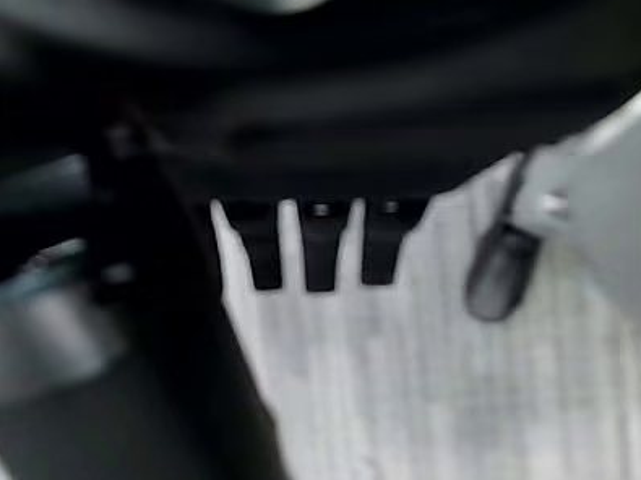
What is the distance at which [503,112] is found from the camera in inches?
2.55

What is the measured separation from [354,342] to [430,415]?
138 millimetres

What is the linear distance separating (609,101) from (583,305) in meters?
0.610

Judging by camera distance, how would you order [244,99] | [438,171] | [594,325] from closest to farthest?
[244,99] < [438,171] < [594,325]

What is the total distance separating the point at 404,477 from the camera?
61.5 cm

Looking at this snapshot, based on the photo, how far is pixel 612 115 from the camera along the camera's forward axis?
6.7 cm

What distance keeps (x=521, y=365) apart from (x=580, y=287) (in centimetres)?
11.6

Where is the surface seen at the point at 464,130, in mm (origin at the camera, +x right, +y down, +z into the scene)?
(19, -14, 68)

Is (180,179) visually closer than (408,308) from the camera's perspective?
Yes

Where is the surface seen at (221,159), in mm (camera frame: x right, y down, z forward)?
(-15, -12, 75)

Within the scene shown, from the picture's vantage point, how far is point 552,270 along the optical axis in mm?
597

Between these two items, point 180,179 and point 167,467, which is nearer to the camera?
point 167,467

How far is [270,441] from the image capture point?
7.6 cm

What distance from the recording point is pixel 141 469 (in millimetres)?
58

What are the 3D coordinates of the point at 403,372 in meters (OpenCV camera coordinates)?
(0.106, 0.170, 0.612)

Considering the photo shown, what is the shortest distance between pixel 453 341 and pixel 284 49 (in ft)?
1.962

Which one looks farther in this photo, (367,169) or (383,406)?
(383,406)

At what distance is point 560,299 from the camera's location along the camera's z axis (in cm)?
59.9

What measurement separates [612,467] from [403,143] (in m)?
0.708

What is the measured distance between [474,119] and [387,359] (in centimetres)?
57.5

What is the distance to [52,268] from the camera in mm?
56

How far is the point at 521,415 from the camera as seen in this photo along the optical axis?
1.992 ft

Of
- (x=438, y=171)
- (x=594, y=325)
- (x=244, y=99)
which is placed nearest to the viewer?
(x=244, y=99)
